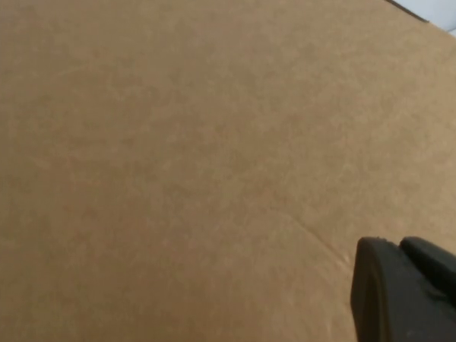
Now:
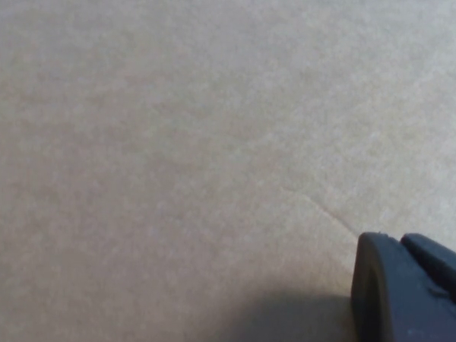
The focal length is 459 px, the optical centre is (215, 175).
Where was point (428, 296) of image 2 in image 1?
on the gripper
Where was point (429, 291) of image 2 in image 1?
on the gripper
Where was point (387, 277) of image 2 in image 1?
on the gripper
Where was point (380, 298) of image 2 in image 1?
on the gripper
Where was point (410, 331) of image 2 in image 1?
on the gripper
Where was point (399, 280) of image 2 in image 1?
on the gripper
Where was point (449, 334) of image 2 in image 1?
on the gripper
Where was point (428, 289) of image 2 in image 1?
on the gripper
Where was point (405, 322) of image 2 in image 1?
on the gripper
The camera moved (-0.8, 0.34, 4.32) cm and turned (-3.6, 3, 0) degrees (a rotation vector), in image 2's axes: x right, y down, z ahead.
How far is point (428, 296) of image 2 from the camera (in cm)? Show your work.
Match in image 1: it moves with the camera, so can't triangulate
Depth by eye ≈ 8.8 cm
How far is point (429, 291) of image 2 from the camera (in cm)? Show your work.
Match in image 1: it moves with the camera, so can't triangulate
Depth by eye ≈ 8.9 cm
